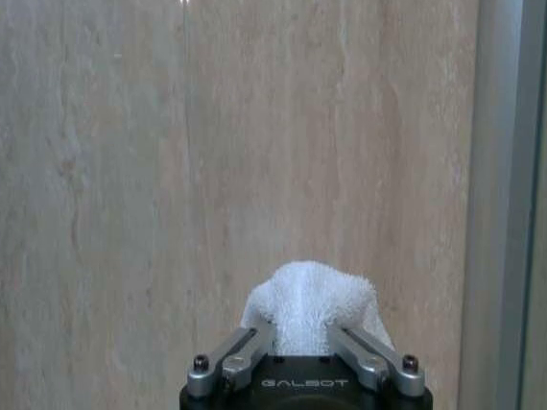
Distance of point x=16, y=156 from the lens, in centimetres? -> ~23.5 cm
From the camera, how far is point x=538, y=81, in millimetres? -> ~243 mm
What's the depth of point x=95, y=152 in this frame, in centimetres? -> ~24.1 cm
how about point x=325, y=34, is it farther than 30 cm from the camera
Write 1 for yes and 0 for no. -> 0
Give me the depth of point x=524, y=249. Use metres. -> ~0.248 m
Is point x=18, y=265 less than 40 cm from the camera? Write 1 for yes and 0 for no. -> 1
